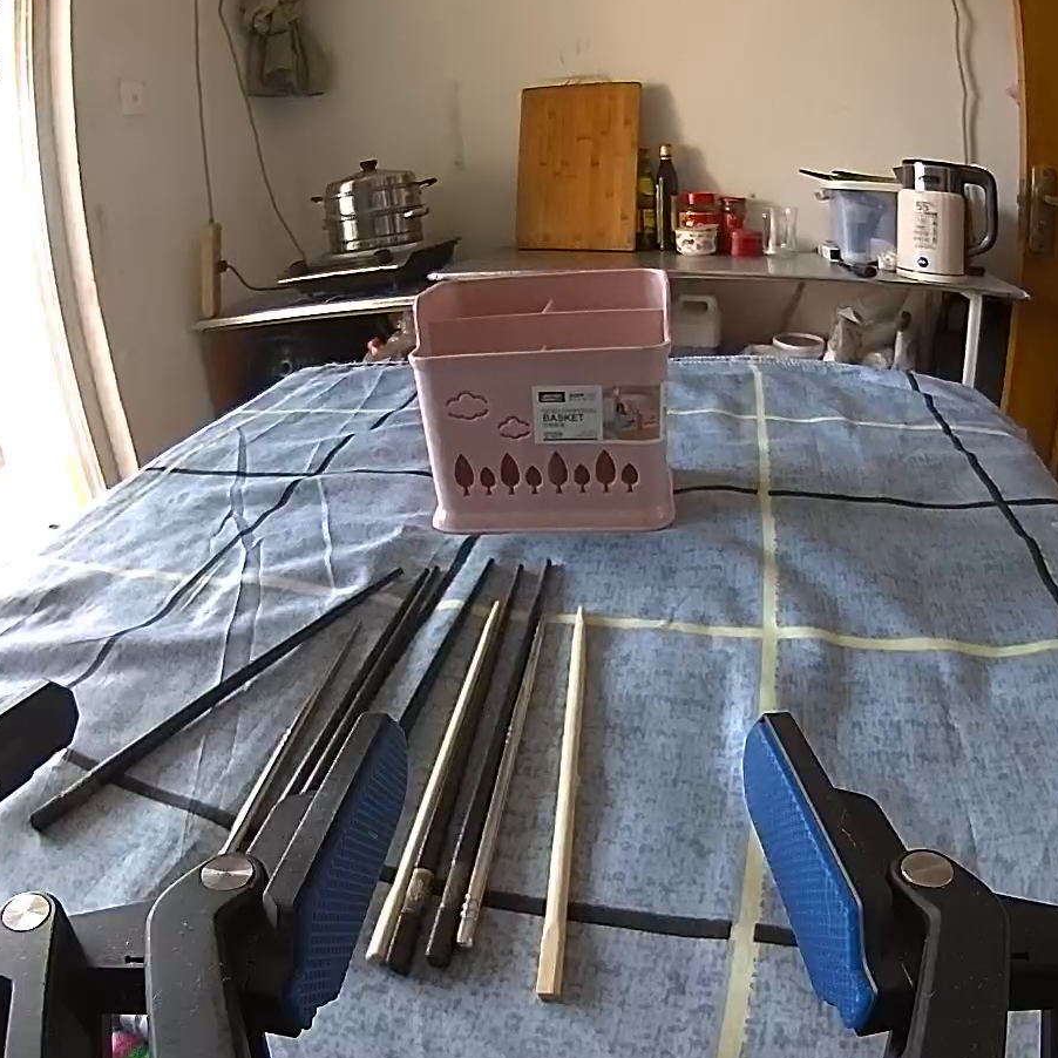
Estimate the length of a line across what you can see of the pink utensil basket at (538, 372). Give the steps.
Real span ≈ 13.8 cm
Opposite edges: (420, 405), (663, 398)
Span in the image = √((663 - 420)² + (405 - 398)²) = 243 px
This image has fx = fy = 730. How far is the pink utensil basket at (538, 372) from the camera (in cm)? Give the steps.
Depth = focal length × real span / span in the image = 730 × 13.8 / 243 = 41.5 cm
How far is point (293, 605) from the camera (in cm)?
36.8
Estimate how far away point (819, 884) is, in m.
0.08
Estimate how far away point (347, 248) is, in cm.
153.3
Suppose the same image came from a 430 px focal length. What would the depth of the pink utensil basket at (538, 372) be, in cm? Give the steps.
Depth = focal length × real span / span in the image = 430 × 13.8 / 243 = 24.4 cm
